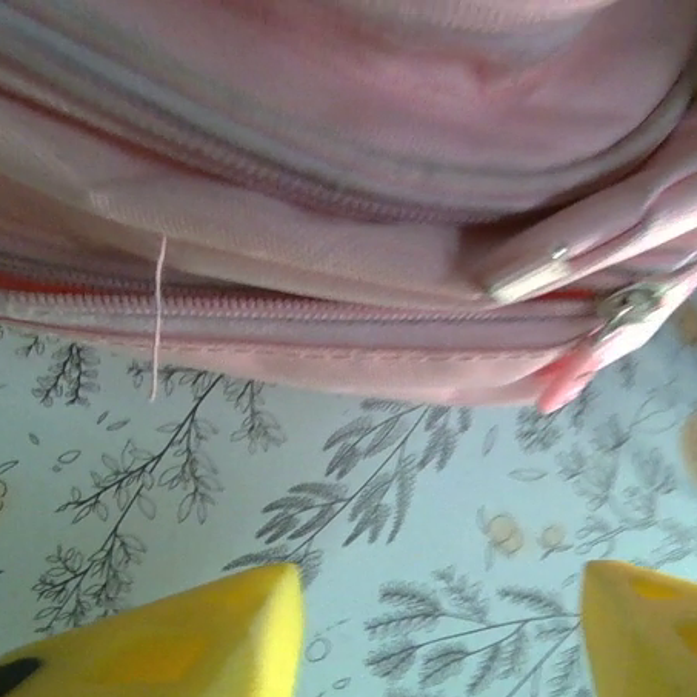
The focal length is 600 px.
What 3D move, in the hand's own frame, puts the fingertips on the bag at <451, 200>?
right 0.1 cm / up 5.3 cm / forward 3.5 cm
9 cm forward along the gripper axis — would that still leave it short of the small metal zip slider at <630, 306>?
no
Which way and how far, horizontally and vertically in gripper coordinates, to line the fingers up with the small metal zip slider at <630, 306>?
right 3.5 cm / up 3.4 cm
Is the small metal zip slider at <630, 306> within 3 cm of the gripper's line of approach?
no
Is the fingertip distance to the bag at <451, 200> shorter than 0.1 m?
yes
